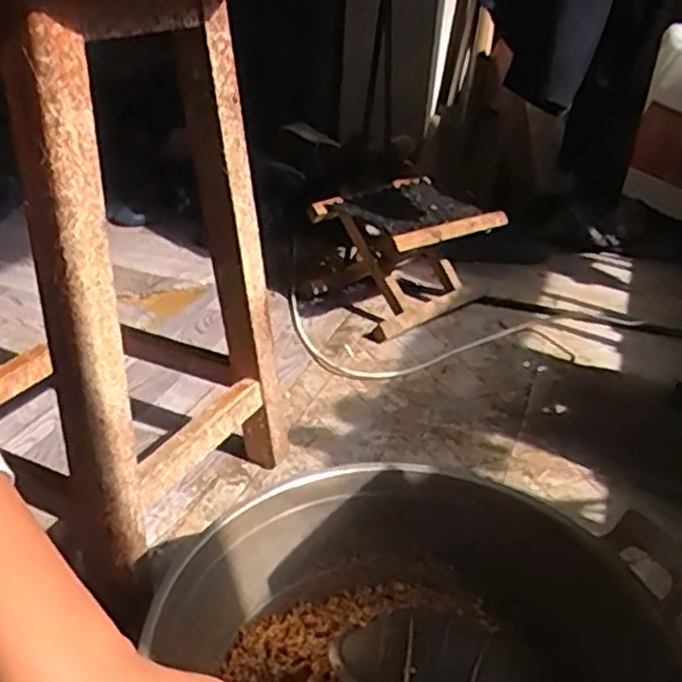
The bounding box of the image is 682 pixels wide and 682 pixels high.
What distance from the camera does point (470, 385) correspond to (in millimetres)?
1167

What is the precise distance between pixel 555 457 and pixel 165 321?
73.5 centimetres

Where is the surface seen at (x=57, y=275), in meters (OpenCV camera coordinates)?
(-0.229, -0.053, 0.583)

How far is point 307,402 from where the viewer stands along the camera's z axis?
3.612 feet

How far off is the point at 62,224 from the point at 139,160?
1.108m

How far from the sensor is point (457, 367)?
47.60 inches

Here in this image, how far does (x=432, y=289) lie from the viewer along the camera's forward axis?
1.436 meters

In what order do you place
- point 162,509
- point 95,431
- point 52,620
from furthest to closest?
1. point 162,509
2. point 95,431
3. point 52,620

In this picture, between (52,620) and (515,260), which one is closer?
(52,620)

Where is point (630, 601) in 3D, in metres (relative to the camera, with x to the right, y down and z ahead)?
(0.234, 0.211, 0.584)

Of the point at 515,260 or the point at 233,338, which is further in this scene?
the point at 515,260

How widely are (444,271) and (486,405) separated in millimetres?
350

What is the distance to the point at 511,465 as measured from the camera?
0.992 metres

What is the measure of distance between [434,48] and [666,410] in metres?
1.357

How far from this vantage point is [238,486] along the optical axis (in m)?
0.916

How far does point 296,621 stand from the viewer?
0.647 meters

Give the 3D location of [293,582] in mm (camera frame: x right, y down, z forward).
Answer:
(-45, 229, 685)

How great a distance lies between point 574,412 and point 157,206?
101.4cm

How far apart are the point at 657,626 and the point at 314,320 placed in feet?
2.846

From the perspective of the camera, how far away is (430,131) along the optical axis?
2078 millimetres

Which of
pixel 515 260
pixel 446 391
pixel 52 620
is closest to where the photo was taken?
pixel 52 620

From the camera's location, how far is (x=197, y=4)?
2.126 ft

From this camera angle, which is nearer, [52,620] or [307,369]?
[52,620]
